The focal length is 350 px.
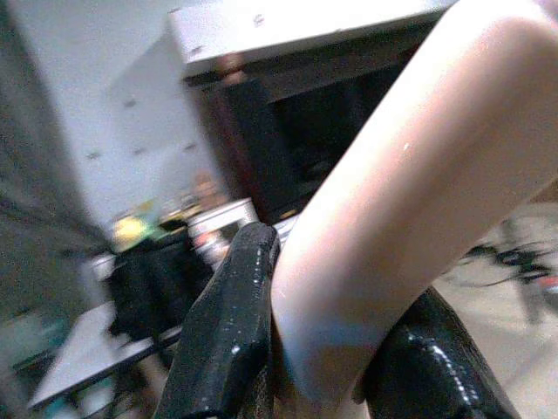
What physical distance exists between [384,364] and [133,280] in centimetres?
88.3

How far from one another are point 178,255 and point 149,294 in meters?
0.12

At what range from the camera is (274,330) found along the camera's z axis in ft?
0.21

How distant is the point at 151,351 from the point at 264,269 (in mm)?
908

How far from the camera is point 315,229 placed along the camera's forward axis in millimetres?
61

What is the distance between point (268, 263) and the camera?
0.221 feet

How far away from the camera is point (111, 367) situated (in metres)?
0.87

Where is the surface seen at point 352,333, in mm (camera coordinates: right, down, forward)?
(13, 22, 62)

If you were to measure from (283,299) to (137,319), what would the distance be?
90.1cm

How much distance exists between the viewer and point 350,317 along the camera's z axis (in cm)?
6.1

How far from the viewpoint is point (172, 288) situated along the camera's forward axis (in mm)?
866

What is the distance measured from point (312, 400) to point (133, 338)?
94.8 centimetres

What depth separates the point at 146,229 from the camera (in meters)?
0.94

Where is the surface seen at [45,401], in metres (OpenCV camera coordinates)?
(-0.551, 0.467, 0.850)

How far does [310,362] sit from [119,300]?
3.125 feet

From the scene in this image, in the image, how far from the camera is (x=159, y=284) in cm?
86.2

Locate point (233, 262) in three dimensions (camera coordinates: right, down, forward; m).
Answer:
(-0.008, 0.011, 0.066)

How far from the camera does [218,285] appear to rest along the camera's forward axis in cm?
6.2
